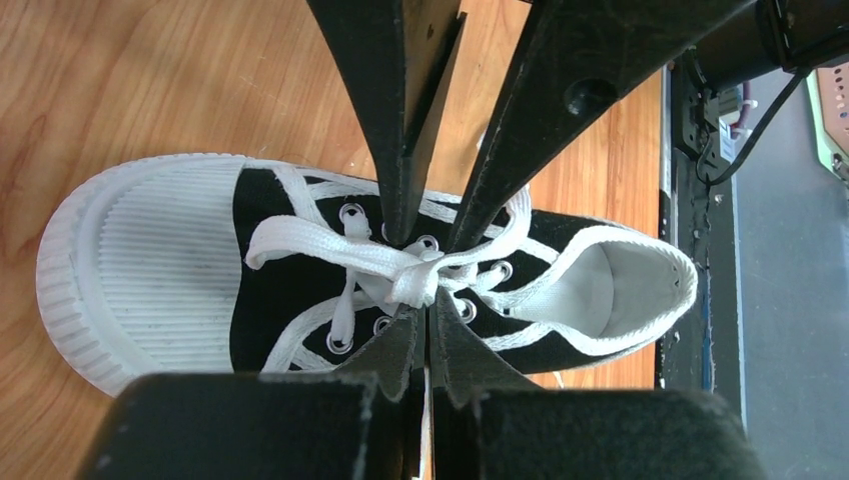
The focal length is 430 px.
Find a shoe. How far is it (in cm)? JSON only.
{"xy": [219, 267], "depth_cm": 12.9}
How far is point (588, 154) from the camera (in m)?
0.309
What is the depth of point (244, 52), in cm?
18.4
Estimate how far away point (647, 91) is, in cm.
37.1
